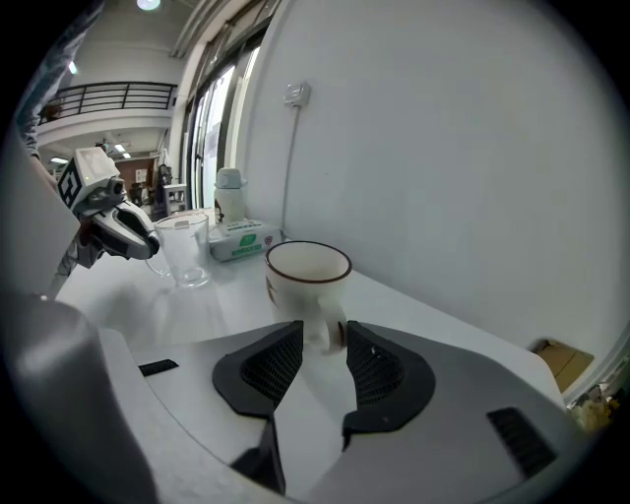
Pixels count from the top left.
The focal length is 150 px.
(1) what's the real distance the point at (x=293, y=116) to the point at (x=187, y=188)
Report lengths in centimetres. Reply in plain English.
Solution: From the point at (x=293, y=116) to the point at (x=187, y=188) it is 292.0 centimeters.
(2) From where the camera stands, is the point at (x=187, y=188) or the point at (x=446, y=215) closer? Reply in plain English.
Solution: Between the point at (x=187, y=188) and the point at (x=446, y=215), the one that comes first in depth is the point at (x=446, y=215).
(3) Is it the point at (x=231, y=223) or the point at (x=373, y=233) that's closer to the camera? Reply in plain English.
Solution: Out of the point at (x=231, y=223) and the point at (x=373, y=233), closest to the camera is the point at (x=231, y=223).
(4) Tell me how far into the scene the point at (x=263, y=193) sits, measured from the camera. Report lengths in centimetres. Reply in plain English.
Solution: The estimated depth of the point at (x=263, y=193) from the camera is 60.8 centimeters.
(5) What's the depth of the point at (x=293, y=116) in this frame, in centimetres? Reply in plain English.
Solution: The camera is separated from the point at (x=293, y=116) by 42.9 centimeters.
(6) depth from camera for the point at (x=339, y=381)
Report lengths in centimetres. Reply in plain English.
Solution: The estimated depth of the point at (x=339, y=381) from the camera is 11.6 centimeters.
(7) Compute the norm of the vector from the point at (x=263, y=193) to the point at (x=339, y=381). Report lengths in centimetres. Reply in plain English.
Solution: From the point at (x=263, y=193) to the point at (x=339, y=381) it is 67.3 centimeters.
